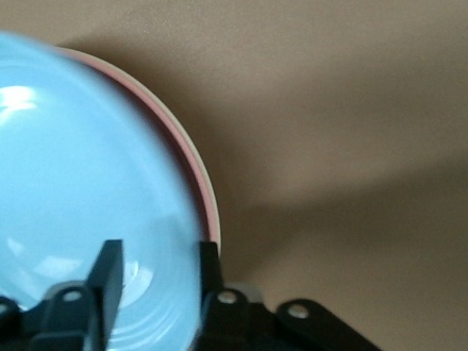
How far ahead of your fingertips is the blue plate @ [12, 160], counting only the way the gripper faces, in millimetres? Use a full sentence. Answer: The remaining forward travel before the fingers are even with the blue plate @ [12, 160] is 77 mm.
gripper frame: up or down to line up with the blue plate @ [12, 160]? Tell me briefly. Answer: Shift up.
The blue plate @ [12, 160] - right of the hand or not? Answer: no
